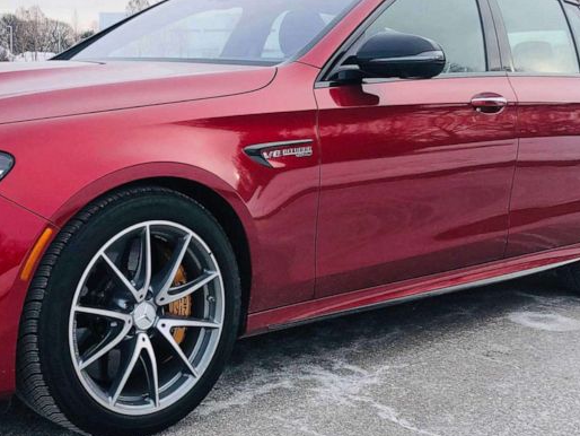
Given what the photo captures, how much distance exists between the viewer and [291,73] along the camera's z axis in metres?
3.18

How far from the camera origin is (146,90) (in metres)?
2.79

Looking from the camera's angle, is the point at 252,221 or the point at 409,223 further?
the point at 409,223

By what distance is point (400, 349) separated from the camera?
3.87 metres

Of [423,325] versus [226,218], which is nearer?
[226,218]

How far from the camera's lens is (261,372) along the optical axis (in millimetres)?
3481

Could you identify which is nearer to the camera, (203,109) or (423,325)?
(203,109)

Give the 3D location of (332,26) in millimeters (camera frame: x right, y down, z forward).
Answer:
(153, -709, 3421)

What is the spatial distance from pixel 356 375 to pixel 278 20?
4.66ft

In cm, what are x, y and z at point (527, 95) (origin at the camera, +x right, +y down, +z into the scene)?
(104, -54, 414)

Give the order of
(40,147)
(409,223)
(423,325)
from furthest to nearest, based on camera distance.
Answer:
(423,325), (409,223), (40,147)

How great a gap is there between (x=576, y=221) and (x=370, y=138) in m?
1.70

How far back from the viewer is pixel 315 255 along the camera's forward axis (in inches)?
127

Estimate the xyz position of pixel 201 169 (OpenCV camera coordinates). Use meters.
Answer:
(-0.27, -0.15, 2.79)

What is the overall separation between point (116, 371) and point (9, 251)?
0.58 m

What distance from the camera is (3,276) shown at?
2364 millimetres

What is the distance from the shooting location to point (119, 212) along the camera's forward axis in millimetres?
2591

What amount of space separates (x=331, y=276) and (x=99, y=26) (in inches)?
89.5

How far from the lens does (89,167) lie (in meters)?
2.50

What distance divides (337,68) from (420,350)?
1292 millimetres

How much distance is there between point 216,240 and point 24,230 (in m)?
0.69

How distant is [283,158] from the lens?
3051 millimetres

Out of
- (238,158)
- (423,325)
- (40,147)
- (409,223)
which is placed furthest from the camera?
(423,325)
